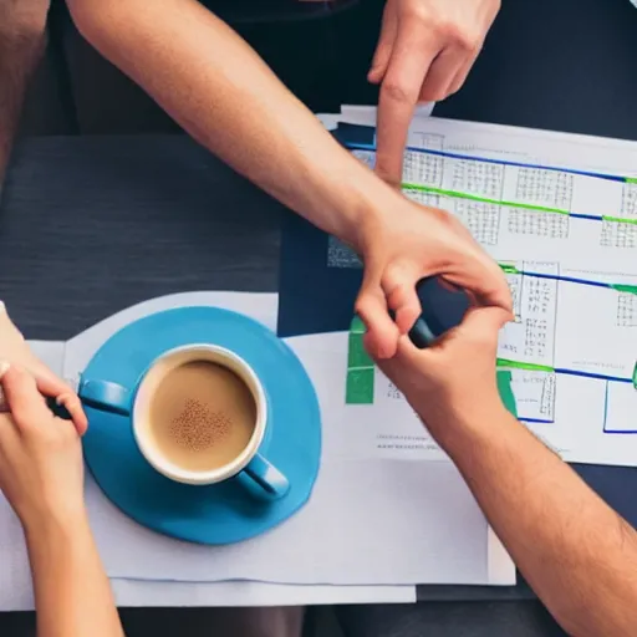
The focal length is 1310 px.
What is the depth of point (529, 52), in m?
0.93
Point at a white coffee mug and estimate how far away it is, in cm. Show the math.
Pixel: (141, 418)
Edges: (83, 378), (288, 483)
Size in pixels = √((288 − 83)² + (483 − 378)²) = 230 px
Physical size ≈ 13.9 cm
Distance = focal length × physical size / size in pixels = 1310 × 13.9 / 230 = 79.2 cm
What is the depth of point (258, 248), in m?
0.87
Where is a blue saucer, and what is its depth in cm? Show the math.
Pixel: (217, 499)
Edges: (149, 317), (256, 534)
Size in pixels = √((256 − 149)² + (534 − 317)²) = 242 px
Physical size ≈ 15.1 cm
Distance = focal length × physical size / size in pixels = 1310 × 15.1 / 242 = 81.7 cm
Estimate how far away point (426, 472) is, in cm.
83.3
